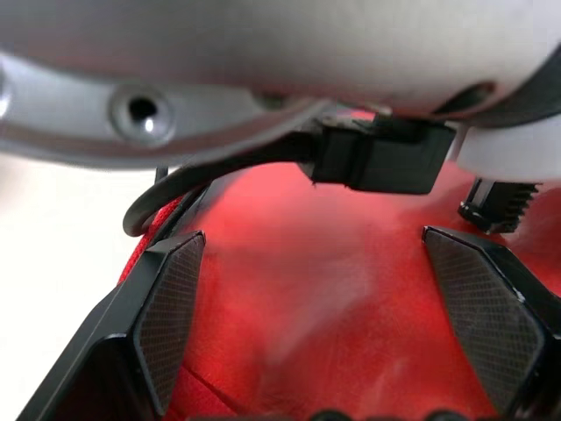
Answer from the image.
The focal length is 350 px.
measured distance the surface at <541, 117> to the surface at <275, 382>: 81mm
farther item, the surface at <529, 393> vs the surface at <275, 382>: the surface at <275, 382>
nearer of the surface at <147, 231> and the surface at <369, 387>: the surface at <369, 387>
closer to camera (the surface at <239, 57> vs the surface at <541, 117>): the surface at <239, 57>
measured depth of the surface at <329, 173>: 72mm
